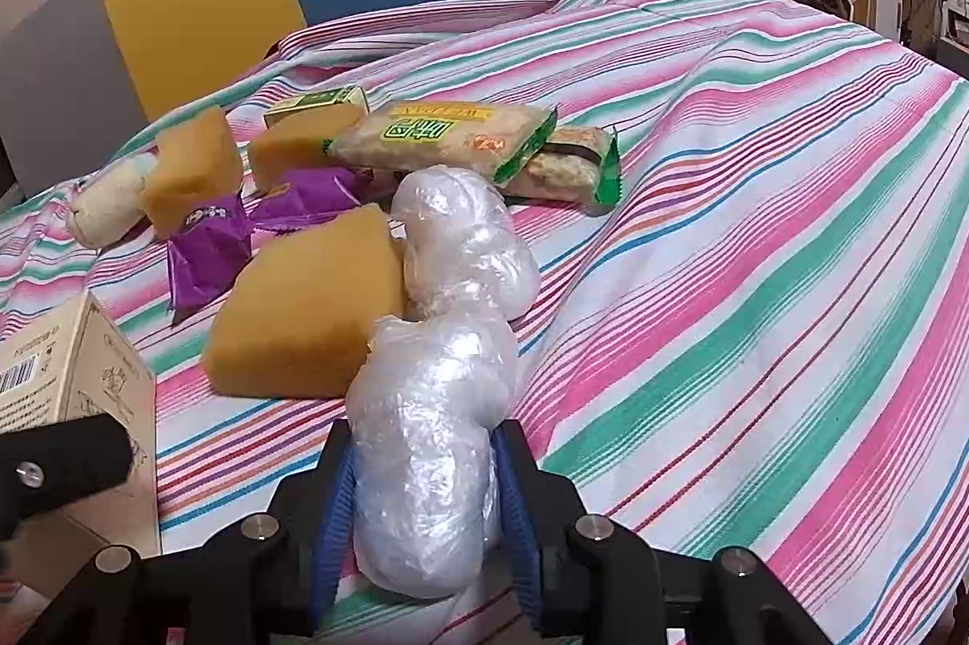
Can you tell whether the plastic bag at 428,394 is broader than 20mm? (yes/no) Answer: yes
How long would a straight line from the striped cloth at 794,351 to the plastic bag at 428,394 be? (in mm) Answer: 119
